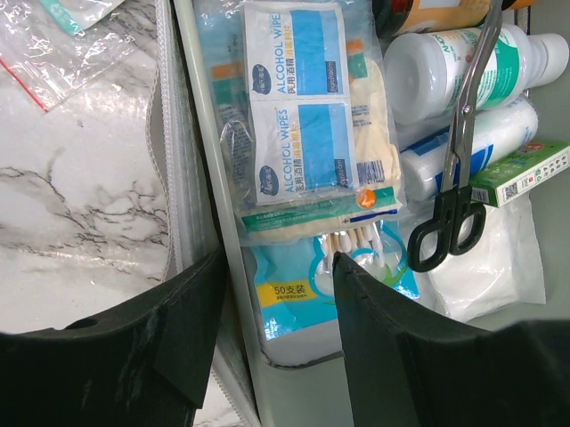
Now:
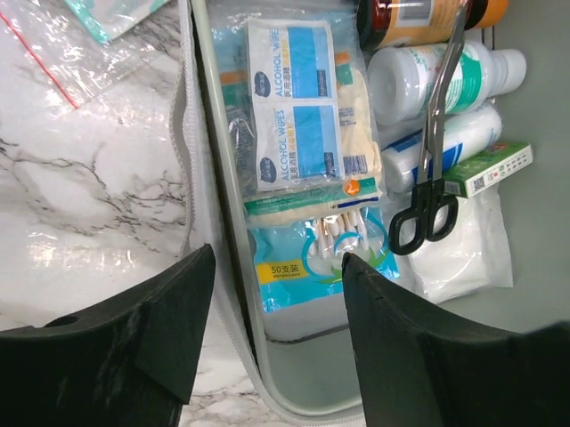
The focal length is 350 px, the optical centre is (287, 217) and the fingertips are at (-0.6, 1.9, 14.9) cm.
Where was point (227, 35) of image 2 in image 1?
[220, 20]
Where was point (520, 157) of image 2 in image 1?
[559, 160]
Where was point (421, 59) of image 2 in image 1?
[449, 46]
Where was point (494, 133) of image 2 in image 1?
[529, 132]
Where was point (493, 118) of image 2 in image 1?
[529, 115]
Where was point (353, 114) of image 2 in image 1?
[367, 112]
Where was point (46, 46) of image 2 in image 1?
[6, 40]
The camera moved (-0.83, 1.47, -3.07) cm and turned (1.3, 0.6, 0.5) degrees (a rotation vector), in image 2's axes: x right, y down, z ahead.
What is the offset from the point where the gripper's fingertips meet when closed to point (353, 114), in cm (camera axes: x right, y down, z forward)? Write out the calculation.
In image 1: (367, 112)
Lens distortion: small
With the camera's turn undone = (367, 112) rotated by (-1.3, -0.6, -0.5) degrees = (362, 120)
Disparity in x = 362 - 353 = 9 px, too small to triangulate
Depth by eye: about 19.5 cm
Right of the camera = (x - centre x) * depth / focal length = (353 - 287) * 19.5 / 350 = 3.7 cm
Down from the camera = (y - centre y) * depth / focal length = (114 - 217) * 19.5 / 350 = -5.7 cm
Offset = (right, down, depth) - fingertips = (3.7, -5.7, 19.5) - (-0.6, 1.9, 14.9) = (4.3, -7.6, 4.6) cm
Between the fingers? no
